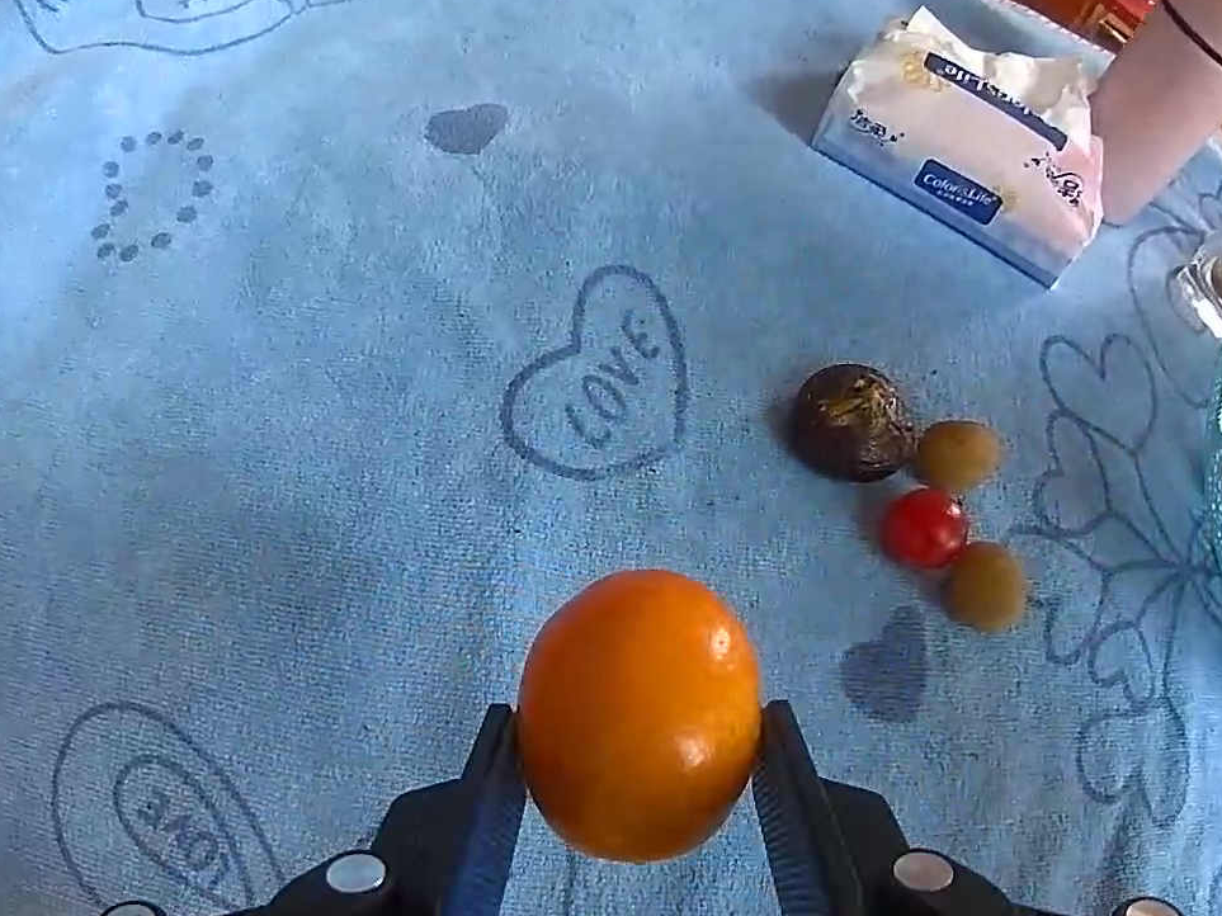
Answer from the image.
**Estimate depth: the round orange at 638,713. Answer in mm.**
103 millimeters

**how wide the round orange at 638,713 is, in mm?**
35 millimeters

